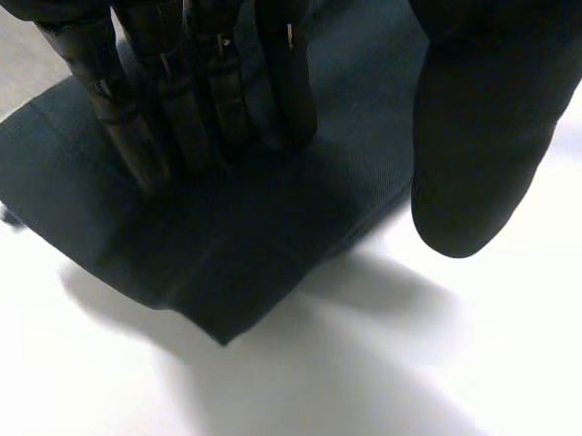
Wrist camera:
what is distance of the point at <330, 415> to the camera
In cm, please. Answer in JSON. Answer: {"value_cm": 19.8}
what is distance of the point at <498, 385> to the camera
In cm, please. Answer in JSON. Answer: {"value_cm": 19.8}
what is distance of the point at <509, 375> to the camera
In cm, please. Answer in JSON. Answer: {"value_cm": 20.0}
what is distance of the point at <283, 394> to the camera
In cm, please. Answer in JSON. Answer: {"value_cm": 20.5}
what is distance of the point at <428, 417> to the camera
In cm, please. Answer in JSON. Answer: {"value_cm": 19.4}
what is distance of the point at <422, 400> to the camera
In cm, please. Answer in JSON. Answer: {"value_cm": 19.8}
